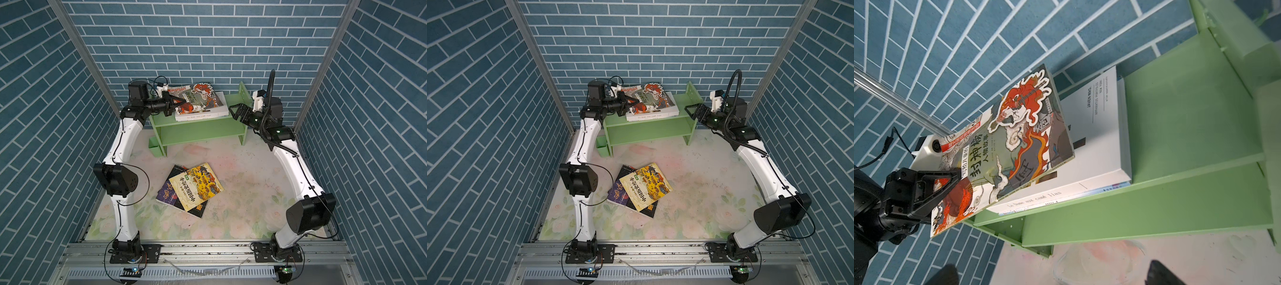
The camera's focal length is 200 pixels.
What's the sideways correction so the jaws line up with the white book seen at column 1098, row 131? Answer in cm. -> Taken left-right from the claw, the white book seen at column 1098, row 131 is located 6.6 cm right.
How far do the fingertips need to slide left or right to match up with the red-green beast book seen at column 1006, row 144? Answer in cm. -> Measured sideways from the fingers, the position of the red-green beast book seen at column 1006, row 144 is 5.4 cm left.
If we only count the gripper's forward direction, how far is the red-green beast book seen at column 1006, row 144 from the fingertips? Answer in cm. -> Along the gripper's pointing direction, the red-green beast book seen at column 1006, row 144 lies ahead of the fingertips by 17.4 cm.
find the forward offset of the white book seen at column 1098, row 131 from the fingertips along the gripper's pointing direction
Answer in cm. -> The forward offset of the white book seen at column 1098, row 131 from the gripper's fingertips along the gripper's pointing direction is 18.6 cm.
